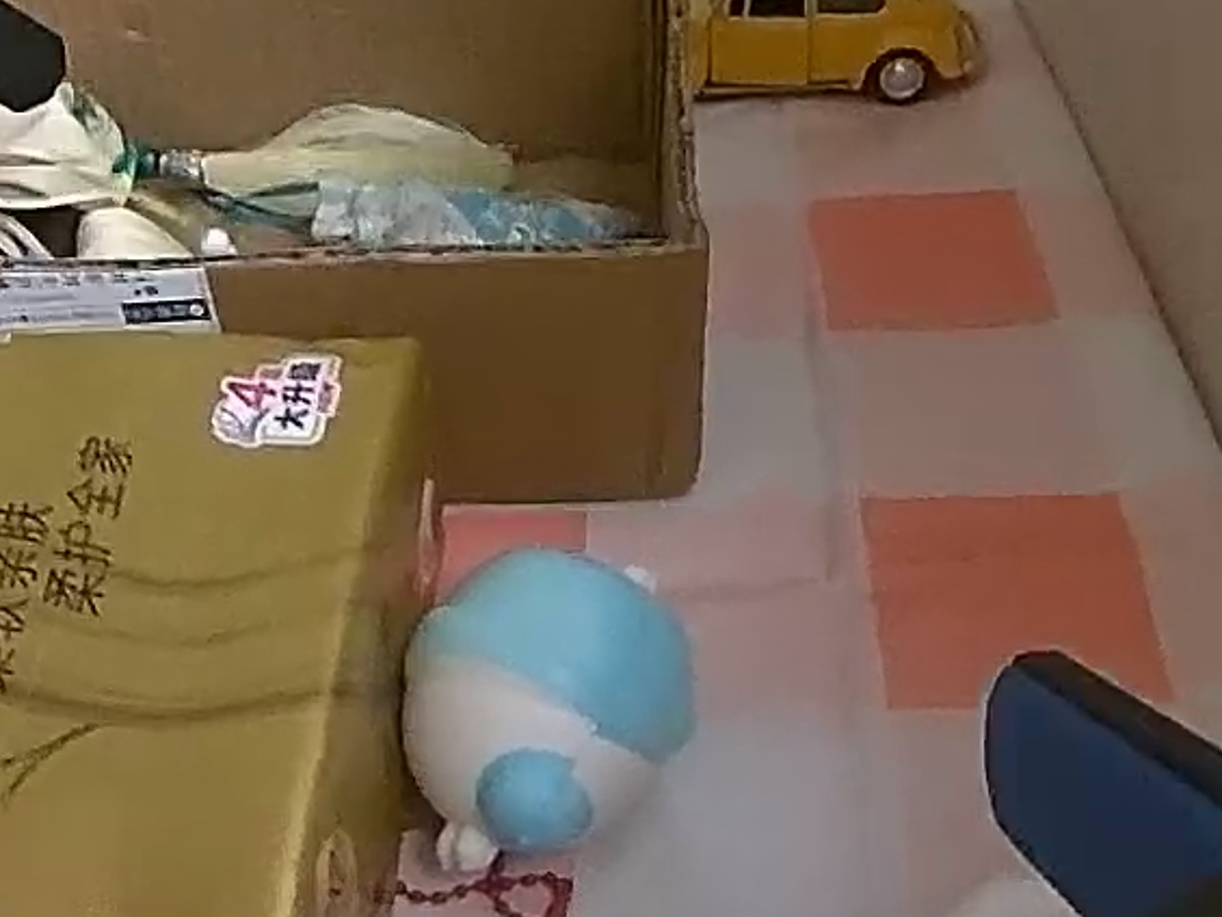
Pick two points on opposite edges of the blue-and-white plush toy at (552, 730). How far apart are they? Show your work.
Actual span ≈ 4.8 cm
Edges: (522, 551), (574, 852)
Span in the image = √((574 − 522)² + (852 − 551)²) = 305 px
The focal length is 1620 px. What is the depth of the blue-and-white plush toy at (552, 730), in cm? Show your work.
Distance = focal length × actual span / span in the image = 1620 × 4.8 / 305 = 25.5 cm
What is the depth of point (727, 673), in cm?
28.8
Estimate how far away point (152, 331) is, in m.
0.287
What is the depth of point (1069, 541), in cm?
30.6
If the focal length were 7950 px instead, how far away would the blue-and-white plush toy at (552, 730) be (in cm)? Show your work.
Distance = focal length × actual span / span in the image = 7950 × 4.8 / 305 = 125.1 cm
